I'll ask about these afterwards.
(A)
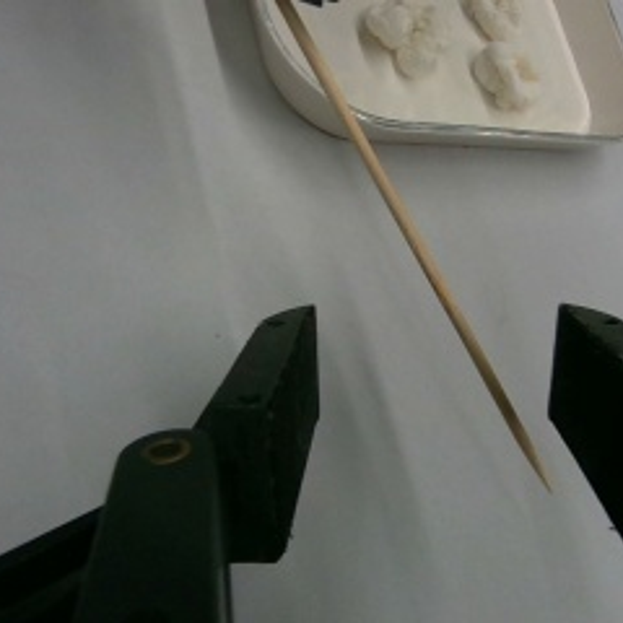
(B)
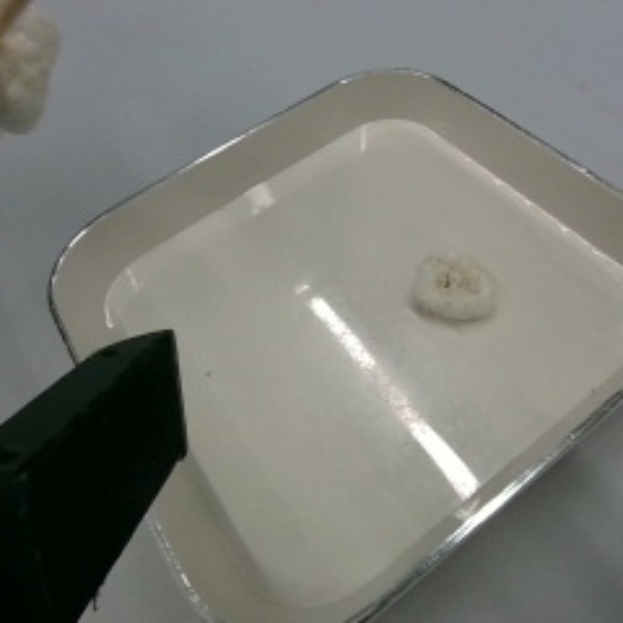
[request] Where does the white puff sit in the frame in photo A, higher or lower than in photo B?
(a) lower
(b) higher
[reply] b
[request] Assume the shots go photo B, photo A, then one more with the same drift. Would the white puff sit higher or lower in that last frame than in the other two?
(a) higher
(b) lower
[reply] a
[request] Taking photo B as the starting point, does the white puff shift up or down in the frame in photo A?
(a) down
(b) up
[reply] b
